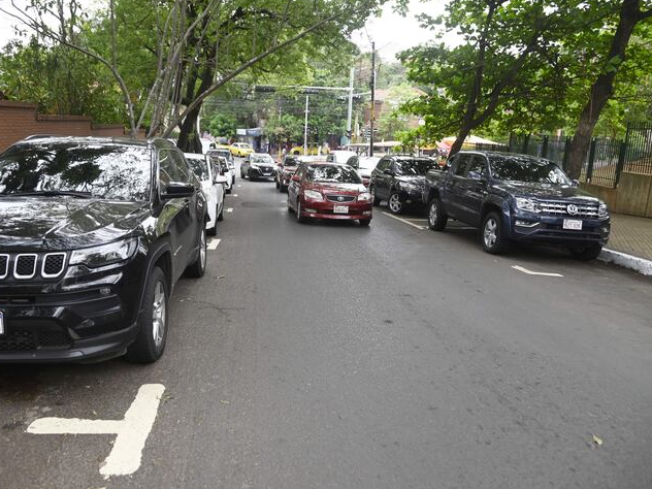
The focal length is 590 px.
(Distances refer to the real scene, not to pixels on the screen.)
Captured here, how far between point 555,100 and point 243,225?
11288 mm

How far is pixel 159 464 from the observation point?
10.3ft

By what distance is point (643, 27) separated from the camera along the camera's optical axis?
17886 millimetres

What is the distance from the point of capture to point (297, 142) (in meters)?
72.3

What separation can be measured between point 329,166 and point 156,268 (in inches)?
411

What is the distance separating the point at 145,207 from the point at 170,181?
50.1 inches

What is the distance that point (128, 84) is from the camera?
22.6 meters

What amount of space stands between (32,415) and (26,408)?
0.39 ft

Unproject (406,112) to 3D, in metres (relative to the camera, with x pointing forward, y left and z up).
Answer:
(20.37, -2.78, 4.54)

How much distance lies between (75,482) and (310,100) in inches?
2622

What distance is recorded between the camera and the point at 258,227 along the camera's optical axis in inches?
510

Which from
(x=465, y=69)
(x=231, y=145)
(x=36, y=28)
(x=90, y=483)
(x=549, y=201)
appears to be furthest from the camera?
(x=231, y=145)

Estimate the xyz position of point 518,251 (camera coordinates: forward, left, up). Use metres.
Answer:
(11.06, -3.56, -0.12)

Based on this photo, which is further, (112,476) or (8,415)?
(8,415)

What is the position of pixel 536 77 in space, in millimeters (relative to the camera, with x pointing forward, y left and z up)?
(18715, -6623, 5243)

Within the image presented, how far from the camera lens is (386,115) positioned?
7037cm

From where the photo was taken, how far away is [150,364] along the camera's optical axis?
176 inches

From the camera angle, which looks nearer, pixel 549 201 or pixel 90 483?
pixel 90 483

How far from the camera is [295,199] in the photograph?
14.5 m

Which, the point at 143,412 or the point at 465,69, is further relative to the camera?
the point at 465,69

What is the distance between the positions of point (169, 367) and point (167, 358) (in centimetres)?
20

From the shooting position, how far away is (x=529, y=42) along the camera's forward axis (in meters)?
16.2

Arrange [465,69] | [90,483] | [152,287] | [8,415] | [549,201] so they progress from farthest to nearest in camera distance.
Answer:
1. [465,69]
2. [549,201]
3. [152,287]
4. [8,415]
5. [90,483]
